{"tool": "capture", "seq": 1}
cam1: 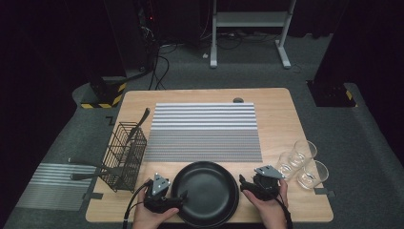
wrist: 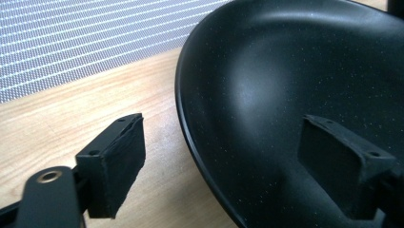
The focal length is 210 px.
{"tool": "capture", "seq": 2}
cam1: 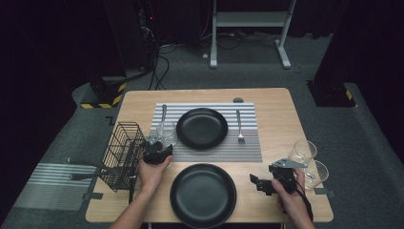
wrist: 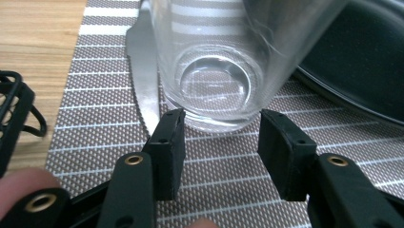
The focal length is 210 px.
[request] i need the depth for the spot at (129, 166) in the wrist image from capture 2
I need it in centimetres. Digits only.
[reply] 6.3
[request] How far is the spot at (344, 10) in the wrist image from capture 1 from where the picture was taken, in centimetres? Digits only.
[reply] 18.0
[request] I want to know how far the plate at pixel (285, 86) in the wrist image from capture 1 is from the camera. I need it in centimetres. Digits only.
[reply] 16.3
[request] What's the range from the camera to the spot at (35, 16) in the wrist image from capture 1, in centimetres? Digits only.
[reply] 19.8
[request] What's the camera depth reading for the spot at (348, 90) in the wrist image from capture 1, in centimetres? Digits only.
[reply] 17.0
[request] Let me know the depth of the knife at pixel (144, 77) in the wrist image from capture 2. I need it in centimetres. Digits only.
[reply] 13.4
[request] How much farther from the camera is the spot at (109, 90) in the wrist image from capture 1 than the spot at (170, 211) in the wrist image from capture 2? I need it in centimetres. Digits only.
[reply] 6.8
